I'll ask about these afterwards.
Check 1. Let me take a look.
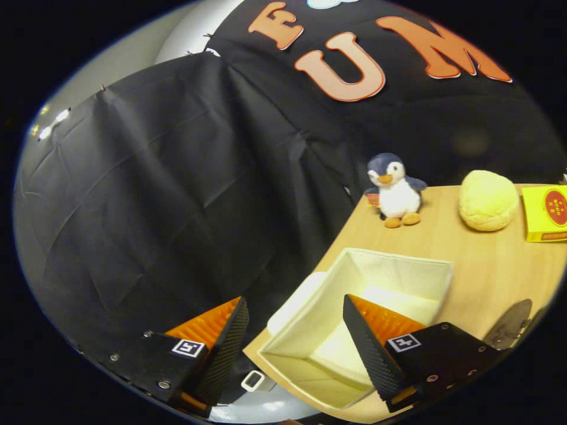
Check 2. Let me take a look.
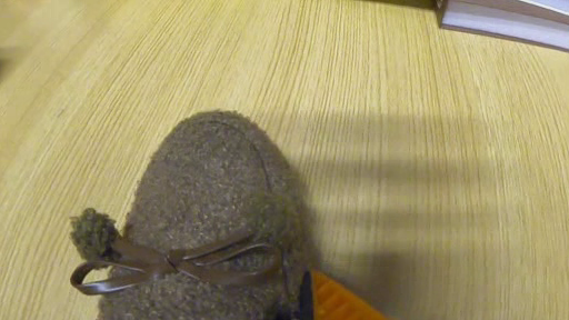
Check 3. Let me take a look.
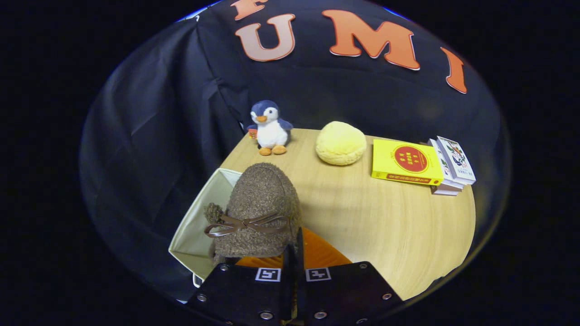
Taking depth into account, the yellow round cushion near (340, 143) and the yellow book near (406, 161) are 9 inches apart.
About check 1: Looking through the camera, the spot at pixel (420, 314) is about 9 inches away.
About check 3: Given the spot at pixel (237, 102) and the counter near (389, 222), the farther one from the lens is the spot at pixel (237, 102).
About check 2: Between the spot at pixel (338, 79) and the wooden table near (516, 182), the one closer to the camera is the wooden table near (516, 182).
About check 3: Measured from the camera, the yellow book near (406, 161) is 15 inches away.
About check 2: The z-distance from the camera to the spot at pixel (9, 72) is 12 inches.
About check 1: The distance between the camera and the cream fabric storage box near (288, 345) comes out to 10 inches.
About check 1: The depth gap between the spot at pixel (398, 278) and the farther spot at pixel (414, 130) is 9 inches.
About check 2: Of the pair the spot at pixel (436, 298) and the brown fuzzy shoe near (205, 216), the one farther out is the spot at pixel (436, 298).
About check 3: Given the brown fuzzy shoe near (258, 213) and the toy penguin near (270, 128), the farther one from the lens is the toy penguin.
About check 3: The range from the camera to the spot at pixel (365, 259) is 11 inches.
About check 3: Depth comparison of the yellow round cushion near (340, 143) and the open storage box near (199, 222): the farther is the yellow round cushion.
